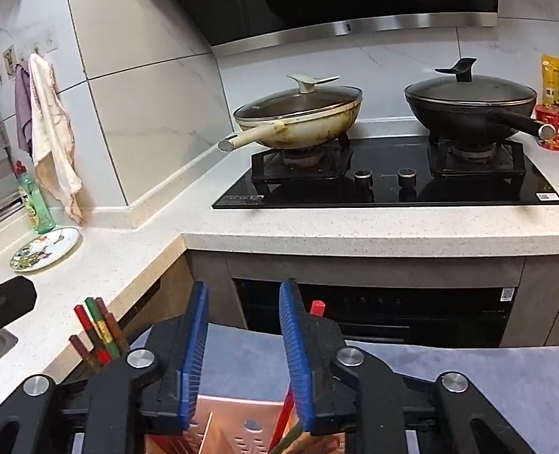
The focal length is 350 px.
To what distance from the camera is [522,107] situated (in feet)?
1.75

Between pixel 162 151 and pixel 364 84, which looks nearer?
pixel 162 151

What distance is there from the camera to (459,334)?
24.98 inches

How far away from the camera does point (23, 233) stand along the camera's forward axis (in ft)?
2.82

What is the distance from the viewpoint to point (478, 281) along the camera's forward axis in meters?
0.56

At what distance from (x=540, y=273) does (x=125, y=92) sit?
37.69 inches

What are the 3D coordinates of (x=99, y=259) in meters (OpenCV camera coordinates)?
(-0.373, 0.073, 0.659)

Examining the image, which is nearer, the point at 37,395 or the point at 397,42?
the point at 37,395

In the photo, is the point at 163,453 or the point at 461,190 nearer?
the point at 163,453

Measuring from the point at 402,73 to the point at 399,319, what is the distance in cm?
71.1

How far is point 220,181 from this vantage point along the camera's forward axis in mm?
935

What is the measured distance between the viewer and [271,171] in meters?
0.87

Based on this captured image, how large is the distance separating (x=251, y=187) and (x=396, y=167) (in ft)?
1.16

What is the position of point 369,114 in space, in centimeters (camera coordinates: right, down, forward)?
(28.9, -34.8, 103.8)

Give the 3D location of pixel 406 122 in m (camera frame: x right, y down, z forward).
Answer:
(0.396, -0.313, 0.986)

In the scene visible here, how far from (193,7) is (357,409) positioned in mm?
1076

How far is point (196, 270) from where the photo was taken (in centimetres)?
76.5

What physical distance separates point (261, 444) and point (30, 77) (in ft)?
2.81

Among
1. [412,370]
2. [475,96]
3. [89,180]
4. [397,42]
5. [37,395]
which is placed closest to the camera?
[37,395]

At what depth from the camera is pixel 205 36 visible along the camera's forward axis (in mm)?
966

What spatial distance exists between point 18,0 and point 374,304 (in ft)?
3.58

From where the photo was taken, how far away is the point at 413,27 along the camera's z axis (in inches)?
31.93

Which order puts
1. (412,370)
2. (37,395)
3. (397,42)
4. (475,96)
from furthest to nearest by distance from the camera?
(397,42) → (475,96) → (412,370) → (37,395)
